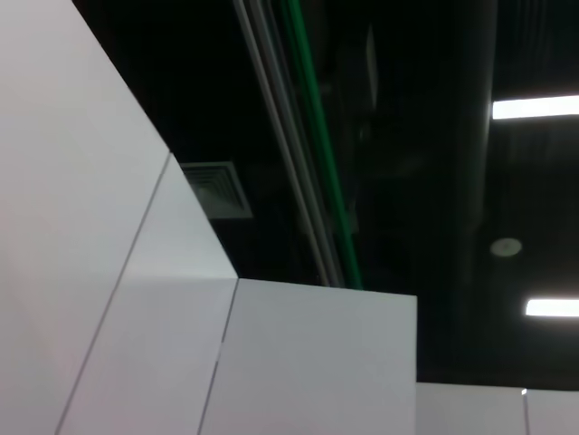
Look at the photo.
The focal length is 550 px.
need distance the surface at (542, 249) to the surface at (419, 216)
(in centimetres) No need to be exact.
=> 84 cm.
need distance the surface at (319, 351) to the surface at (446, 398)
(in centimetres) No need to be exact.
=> 65 cm.
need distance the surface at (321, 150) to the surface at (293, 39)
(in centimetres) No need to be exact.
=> 54 cm.
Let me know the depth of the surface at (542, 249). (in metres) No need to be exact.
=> 3.46 m.
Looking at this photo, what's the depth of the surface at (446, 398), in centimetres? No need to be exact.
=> 154 cm.
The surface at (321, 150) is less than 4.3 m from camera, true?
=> Yes.
